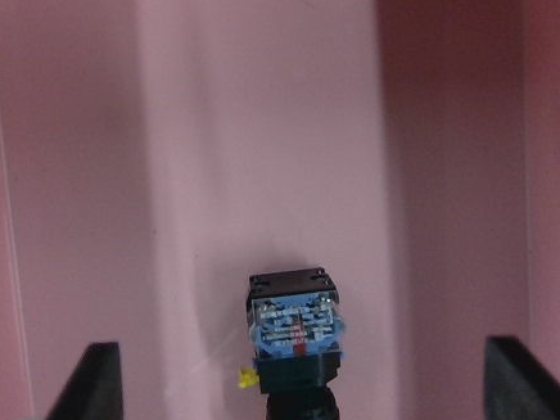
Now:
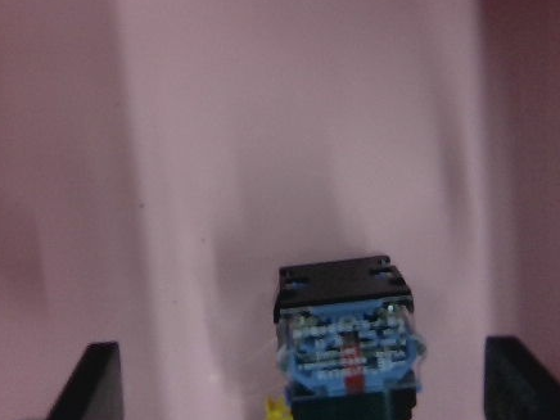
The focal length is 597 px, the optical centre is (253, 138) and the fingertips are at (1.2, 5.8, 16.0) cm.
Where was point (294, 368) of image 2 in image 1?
[260, 339]
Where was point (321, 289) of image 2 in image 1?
[278, 287]
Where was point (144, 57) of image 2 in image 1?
[160, 131]
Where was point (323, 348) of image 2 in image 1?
[279, 325]
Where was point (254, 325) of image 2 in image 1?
[231, 316]
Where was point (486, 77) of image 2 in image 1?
[388, 150]
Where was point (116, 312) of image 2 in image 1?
[132, 307]
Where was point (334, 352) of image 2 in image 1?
[286, 328]
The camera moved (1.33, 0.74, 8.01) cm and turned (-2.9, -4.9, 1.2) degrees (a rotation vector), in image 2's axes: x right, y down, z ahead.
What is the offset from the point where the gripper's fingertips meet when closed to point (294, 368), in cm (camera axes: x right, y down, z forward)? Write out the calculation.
Match in image 1: (260, 339)
Lens distortion: small
With the camera's turn undone = (260, 339) rotated by (2.9, 4.9, -1.2) degrees = (315, 306)
Disparity in y = 306 - 368 = -62 px
Pixels from centre = 306 - 138 = 168 px
Depth = (focal length · move down - pixels from centre · move ahead) / disparity = (597 · 0.74 - 168 · 8.01) / (-62) = (441.78 - 1345.68) / (-62) = -903.9 / (-62) = 14.6 cm
Right of the camera = (x - centre x) · depth / focal length = (294 - 253) · 14.6 / 597 = 1.0 cm
Down from the camera = (y - centre y) · depth / focal length = (368 - 138) · 14.6 / 597 = 5.6 cm
Offset = (right, down, depth) - fingertips = (1.0, 5.6, 14.6) - (1.2, 5.8, 16.0) = (-0.2, -0.2, -1.4) cm
Between the fingers? yes
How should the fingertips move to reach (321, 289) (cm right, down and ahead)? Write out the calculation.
Match in image 1: (278, 287)
Lens distortion: small
With the camera's turn undone = (278, 287) rotated by (2.9, 4.9, -1.2) degrees = (332, 255)
Disparity in y = 255 - 289 = -34 px
Pixels from centre = 255 - 138 = 117 px
Depth = (focal length · move down - pixels from centre · move ahead) / disparity = (597 · 0.74 - 117 · 8.01) / (-34) = (441.78 - 937.17) / (-34) = -495.39 / (-34) = 14.6 cm
Right of the camera = (x - centre x) · depth / focal length = (321 - 253) · 14.6 / 597 = 1.7 cm
Down from the camera = (y - centre y) · depth / focal length = (289 - 138) · 14.6 / 597 = 3.7 cm
Offset = (right, down, depth) - fingertips = (1.7, 3.7, 14.6) - (1.2, 5.8, 16.0) = (0.5, -2.1, -1.4) cm
Between the fingers? no
